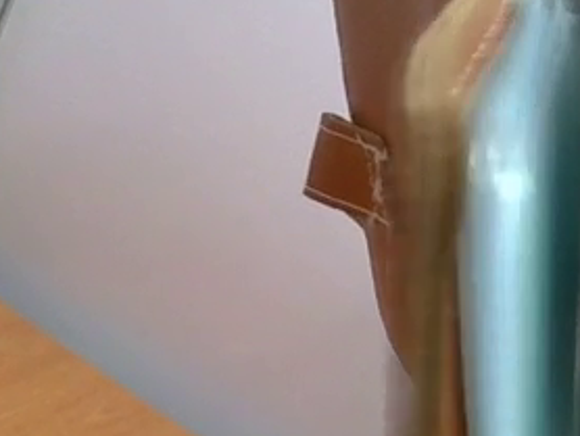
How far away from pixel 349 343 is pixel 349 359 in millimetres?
18

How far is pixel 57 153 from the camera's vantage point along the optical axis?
0.907 metres

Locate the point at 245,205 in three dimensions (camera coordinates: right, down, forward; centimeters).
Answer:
(-4.7, -1.1, 85.5)

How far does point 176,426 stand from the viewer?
33.12 inches

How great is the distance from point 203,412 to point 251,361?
0.270 ft

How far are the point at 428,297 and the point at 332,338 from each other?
78.3cm

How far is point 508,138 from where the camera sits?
0.068 meters

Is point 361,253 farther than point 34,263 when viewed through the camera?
No

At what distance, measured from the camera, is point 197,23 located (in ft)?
2.803

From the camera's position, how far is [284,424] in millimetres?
862

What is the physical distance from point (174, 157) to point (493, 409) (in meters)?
0.817

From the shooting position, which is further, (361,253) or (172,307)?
(172,307)

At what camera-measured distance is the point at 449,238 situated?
0.067 metres

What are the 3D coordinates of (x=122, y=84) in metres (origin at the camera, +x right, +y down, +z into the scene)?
(-0.177, -0.139, 0.880)

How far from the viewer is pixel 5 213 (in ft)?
3.055

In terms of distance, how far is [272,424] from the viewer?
865mm

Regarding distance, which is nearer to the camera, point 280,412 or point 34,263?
point 280,412

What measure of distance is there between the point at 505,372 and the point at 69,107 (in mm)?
877

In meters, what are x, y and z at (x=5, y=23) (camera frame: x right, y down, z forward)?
(-0.310, -0.209, 0.911)

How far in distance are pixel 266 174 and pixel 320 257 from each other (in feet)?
0.334

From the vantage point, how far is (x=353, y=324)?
0.835 meters
